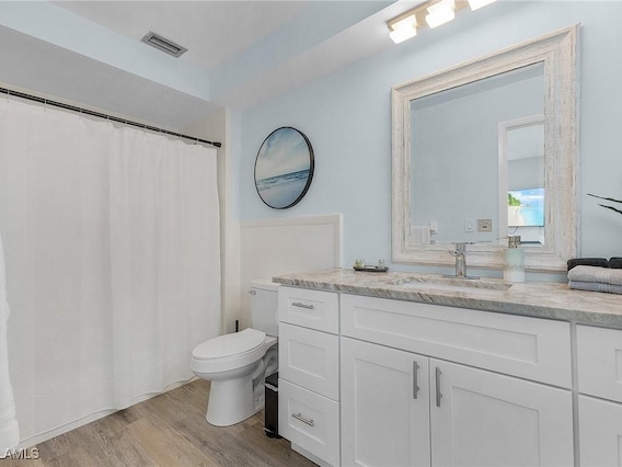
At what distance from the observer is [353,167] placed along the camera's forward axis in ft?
6.53

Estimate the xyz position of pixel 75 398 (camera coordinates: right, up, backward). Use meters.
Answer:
(-1.38, -0.96, -1.88)

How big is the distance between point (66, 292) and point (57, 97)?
4.84 feet

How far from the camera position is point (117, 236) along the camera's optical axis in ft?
6.81

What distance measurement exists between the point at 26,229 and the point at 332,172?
1743mm

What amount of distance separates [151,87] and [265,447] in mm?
2388

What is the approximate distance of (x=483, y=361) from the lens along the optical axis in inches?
40.4

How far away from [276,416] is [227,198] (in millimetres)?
1687

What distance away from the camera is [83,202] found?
1.96 m

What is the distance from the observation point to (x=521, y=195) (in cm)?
142

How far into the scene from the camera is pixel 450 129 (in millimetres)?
1648

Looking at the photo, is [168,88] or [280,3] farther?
[168,88]

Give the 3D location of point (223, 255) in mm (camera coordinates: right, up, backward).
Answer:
(-732, -189, -2703)

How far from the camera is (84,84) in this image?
2.19 meters

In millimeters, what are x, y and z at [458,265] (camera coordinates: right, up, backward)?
(708, -155, -1527)

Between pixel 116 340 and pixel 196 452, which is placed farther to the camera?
pixel 116 340

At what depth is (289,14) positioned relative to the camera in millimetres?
1918

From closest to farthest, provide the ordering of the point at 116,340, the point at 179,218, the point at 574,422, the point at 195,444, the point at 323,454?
the point at 574,422 < the point at 323,454 < the point at 195,444 < the point at 116,340 < the point at 179,218

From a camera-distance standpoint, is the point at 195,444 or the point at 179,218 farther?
the point at 179,218

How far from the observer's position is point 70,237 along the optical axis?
1.90 meters

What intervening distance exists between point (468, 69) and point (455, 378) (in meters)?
1.40

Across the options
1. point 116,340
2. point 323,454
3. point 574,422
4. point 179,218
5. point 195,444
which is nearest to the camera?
point 574,422

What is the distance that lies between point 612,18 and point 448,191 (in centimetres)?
88
